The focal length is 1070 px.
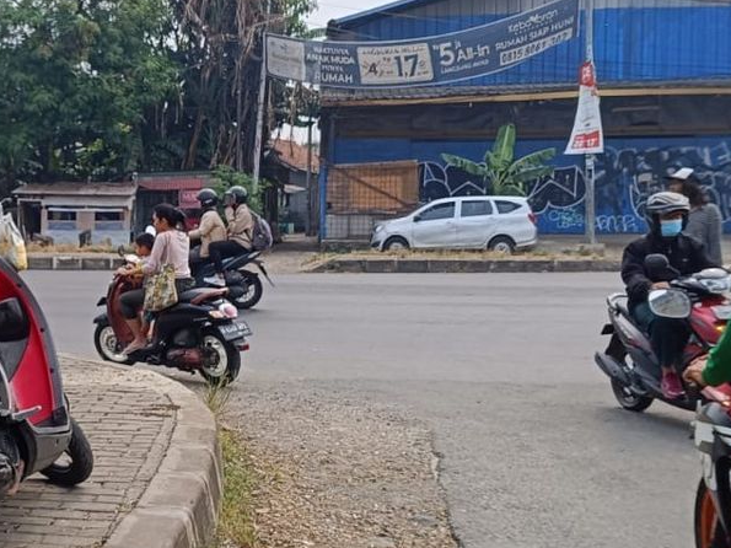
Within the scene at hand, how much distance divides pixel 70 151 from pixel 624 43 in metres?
14.8

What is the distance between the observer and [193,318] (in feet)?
26.6

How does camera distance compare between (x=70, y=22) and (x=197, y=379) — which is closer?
(x=197, y=379)

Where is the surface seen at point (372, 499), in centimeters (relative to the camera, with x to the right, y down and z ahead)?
(3, 113, 536)

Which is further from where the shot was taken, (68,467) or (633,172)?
(633,172)

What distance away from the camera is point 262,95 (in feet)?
85.4

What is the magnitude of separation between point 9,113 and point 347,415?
22130mm

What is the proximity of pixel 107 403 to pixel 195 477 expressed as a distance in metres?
1.90

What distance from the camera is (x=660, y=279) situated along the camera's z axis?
6.64 m

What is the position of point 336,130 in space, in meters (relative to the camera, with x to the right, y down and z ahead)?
(-0.78, -3.71, 27.99)

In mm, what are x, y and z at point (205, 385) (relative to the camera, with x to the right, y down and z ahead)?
(-1229, 856, 8155)

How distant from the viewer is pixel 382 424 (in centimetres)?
691

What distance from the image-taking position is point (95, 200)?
86.4 ft

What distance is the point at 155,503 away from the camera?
4141mm

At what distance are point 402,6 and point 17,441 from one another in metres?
26.1

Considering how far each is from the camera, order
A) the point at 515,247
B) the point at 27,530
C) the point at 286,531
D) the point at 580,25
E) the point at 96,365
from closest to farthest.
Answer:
the point at 27,530
the point at 286,531
the point at 96,365
the point at 515,247
the point at 580,25

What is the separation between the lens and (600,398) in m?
7.87

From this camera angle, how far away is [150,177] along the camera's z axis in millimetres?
27275

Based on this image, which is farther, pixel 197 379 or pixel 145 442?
pixel 197 379

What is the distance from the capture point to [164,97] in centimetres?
2771

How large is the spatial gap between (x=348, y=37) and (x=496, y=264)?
35.8 ft

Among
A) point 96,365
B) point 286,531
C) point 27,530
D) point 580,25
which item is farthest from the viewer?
point 580,25

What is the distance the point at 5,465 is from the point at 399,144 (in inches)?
988
